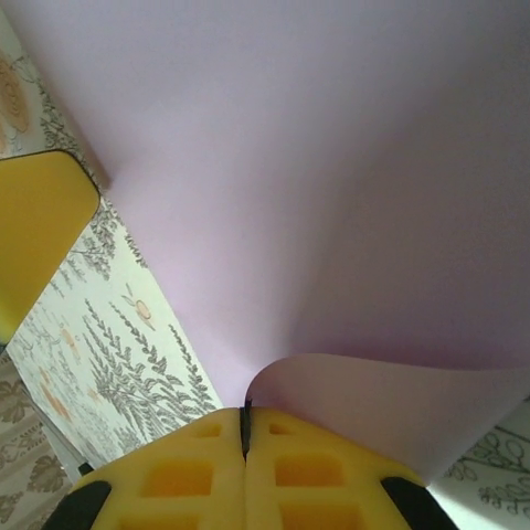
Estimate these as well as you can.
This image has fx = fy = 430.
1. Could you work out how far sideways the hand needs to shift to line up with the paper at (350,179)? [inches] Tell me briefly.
Close to 0.6 inches to the right.
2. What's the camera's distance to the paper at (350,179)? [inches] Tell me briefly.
That's 2.6 inches.
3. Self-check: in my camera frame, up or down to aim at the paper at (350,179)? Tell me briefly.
Needs to go up.
